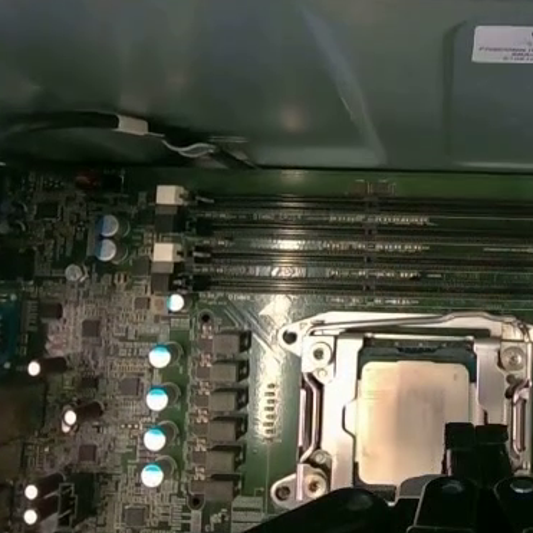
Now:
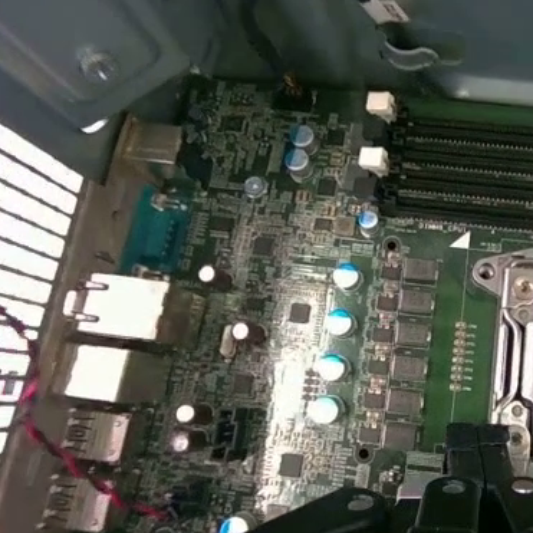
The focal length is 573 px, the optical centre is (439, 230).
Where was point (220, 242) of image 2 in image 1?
[51, 327]
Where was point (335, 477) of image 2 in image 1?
[174, 523]
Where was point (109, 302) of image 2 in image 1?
out of view
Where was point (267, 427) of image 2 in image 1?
[113, 486]
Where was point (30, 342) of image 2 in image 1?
out of view
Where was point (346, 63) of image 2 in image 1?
[138, 152]
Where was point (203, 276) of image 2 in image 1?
[31, 371]
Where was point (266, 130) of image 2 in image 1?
[80, 214]
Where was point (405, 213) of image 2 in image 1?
[215, 287]
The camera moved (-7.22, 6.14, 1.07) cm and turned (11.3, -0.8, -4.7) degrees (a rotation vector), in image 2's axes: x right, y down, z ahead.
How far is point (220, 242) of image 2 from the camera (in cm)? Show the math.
Same point in image 1: (51, 327)
Lens distortion: too large to triangulate
Estimated depth ≈ 19.2 cm
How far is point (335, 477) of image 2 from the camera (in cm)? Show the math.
Same point in image 1: (174, 523)
Lens distortion: small
With the camera's turn undone = (174, 523) rotated by (-11.3, 0.8, 4.7) degrees = (119, 654)
Disparity in x = 119 - 335 = -216 px
Pixels from centre = 119 - 439 = -320 px
Depth = (focal length * move right - pixels from centre * move ahead) / disparity = (573 * (-7.22) - (-320) * 1.07) / (-216) = (-4137.06 - (-342.4)) / (-216) = -3794.66 / (-216) = 17.6 cm
